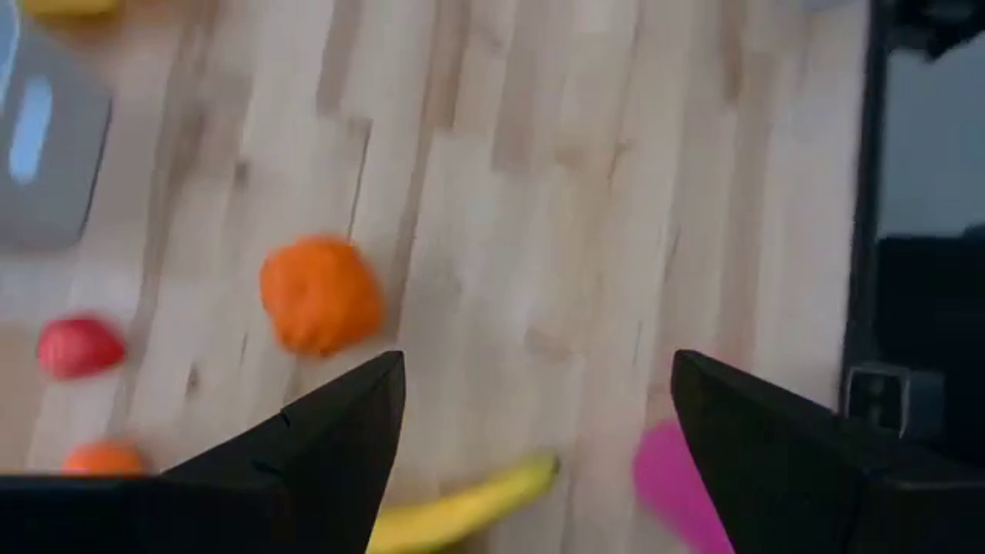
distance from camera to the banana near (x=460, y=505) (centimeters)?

30.1 centimeters.

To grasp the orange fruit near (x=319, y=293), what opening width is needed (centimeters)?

6.4 centimeters.

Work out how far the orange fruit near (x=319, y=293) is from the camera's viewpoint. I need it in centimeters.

27.7 centimeters.

